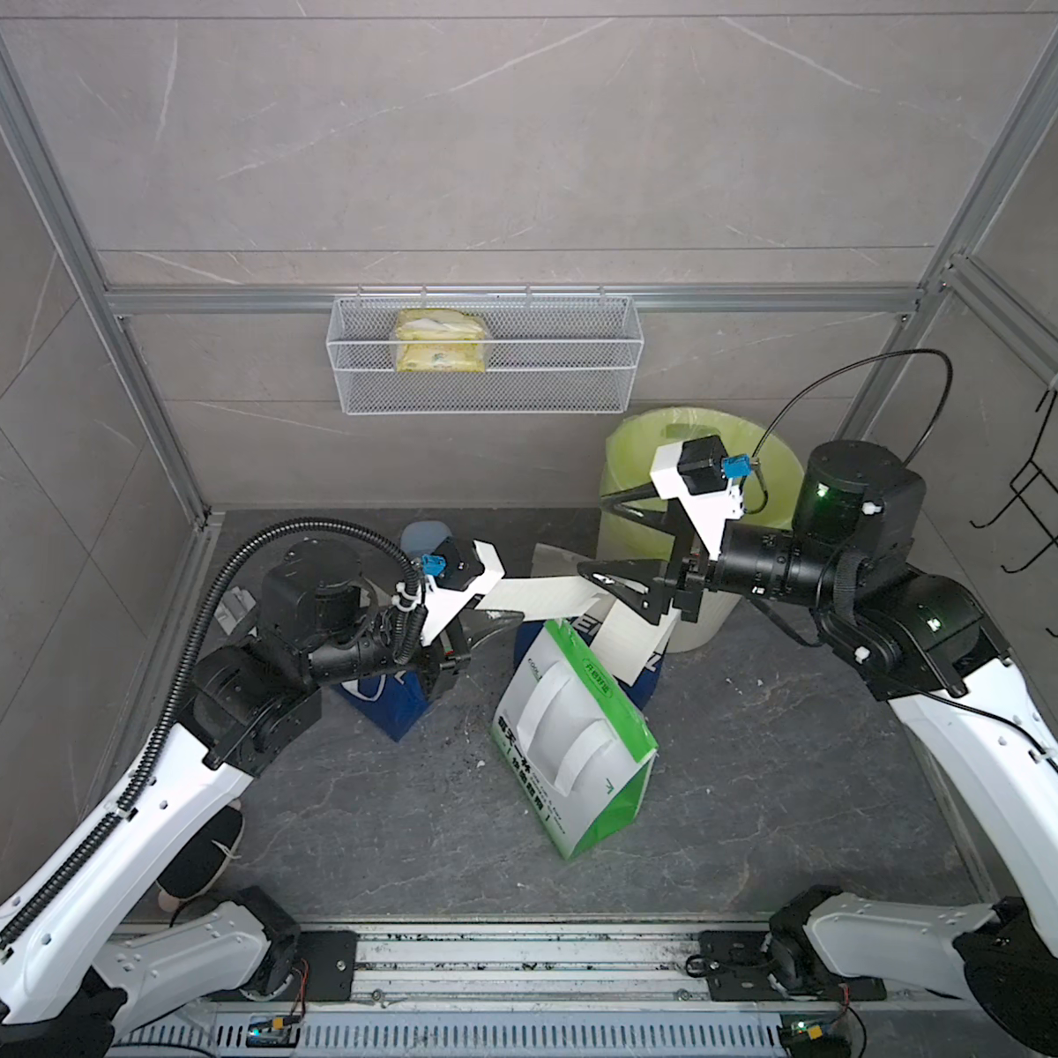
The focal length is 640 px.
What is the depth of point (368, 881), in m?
0.817
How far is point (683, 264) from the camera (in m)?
0.915
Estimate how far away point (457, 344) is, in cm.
88.8
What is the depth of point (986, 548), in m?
0.861
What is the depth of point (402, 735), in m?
0.932
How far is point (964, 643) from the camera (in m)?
0.416
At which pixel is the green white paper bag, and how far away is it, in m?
(581, 752), 0.685 m
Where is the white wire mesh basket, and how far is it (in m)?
(531, 361), 0.902 m
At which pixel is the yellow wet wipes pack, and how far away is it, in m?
(428, 340), 0.887 m
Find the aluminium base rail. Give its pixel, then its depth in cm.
(341, 988), 73.4 cm
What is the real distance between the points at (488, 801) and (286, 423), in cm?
71.2
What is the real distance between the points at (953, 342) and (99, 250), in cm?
121.7
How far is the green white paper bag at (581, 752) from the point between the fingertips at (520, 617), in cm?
19.6
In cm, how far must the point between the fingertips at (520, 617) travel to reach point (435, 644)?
10.6
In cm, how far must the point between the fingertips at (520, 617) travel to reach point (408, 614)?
11.4
